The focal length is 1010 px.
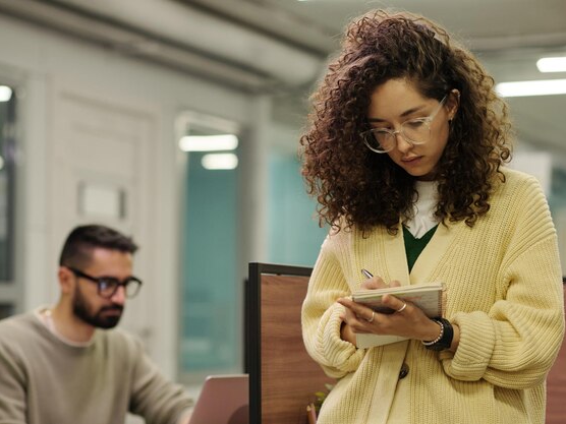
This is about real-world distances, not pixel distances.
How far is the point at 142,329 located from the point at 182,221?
2.73 feet

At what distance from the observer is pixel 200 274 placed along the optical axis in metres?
7.16

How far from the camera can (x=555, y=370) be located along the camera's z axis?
2714 mm

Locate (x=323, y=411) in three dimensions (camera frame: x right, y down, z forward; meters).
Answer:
(0.07, 0.35, 1.77)

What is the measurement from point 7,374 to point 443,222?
190 centimetres

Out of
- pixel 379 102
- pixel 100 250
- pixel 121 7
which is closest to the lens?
pixel 379 102

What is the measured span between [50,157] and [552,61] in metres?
3.33

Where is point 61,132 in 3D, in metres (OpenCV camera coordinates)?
(-1.24, -0.44, 5.62)

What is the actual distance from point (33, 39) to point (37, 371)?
272cm

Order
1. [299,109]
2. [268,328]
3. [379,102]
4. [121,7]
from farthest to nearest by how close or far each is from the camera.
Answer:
[299,109], [121,7], [268,328], [379,102]

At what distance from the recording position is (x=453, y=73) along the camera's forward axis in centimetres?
170

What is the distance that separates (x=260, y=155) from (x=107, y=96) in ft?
5.99

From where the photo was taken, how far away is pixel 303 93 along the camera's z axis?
24.0 ft

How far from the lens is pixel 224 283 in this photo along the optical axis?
7426 millimetres

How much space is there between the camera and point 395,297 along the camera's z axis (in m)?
1.51

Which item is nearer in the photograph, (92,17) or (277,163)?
(92,17)

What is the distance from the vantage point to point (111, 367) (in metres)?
3.43

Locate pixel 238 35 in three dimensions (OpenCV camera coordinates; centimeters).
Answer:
(-26, -104, 588)

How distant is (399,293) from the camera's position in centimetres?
150

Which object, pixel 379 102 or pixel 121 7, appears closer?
pixel 379 102

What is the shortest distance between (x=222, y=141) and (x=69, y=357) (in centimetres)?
423

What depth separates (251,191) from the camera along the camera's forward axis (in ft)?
24.9
